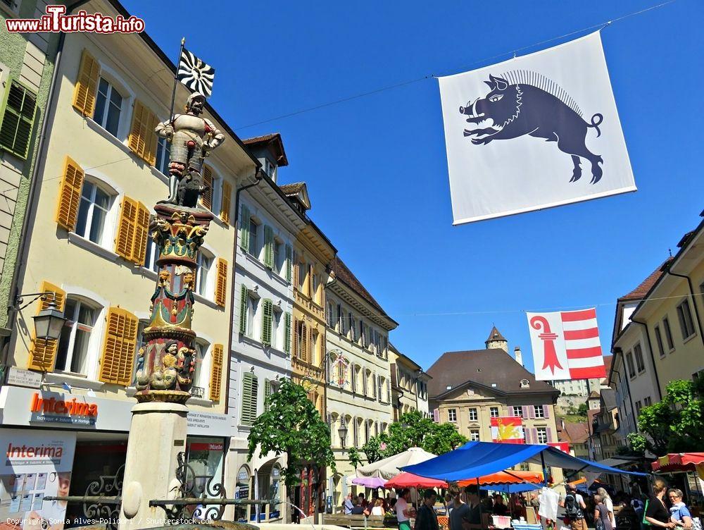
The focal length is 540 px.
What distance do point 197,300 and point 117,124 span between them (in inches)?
216

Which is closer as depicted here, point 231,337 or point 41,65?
point 41,65

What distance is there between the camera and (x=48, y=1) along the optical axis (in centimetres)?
1187

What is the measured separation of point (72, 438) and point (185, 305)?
6992mm

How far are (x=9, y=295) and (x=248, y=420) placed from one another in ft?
32.9

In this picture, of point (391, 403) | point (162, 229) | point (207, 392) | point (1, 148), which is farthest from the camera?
point (391, 403)

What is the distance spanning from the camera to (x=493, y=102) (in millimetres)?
8922

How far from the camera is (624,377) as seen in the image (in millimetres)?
37531

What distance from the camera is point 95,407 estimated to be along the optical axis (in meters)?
11.5

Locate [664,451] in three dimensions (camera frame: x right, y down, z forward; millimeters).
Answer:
(10187, 6075, 17625)

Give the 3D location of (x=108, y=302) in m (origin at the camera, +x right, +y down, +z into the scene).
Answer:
(-5.68, 0.86, 12.59)

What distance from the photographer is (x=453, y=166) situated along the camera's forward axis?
29.3 feet

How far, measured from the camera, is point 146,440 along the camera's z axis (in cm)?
544

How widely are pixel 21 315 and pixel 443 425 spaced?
29256 mm

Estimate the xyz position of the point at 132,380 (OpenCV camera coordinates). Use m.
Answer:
(-5.17, 2.71, 12.70)

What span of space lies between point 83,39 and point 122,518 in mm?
11576

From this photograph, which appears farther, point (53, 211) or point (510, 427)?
point (510, 427)

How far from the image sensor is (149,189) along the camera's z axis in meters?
14.7

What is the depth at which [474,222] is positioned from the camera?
8484 millimetres

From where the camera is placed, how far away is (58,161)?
11.6 metres

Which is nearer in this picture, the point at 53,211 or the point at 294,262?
the point at 53,211

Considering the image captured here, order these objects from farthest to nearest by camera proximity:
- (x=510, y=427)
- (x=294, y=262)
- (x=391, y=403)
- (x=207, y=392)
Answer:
(x=510, y=427) > (x=391, y=403) > (x=294, y=262) > (x=207, y=392)

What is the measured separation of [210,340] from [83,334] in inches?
200
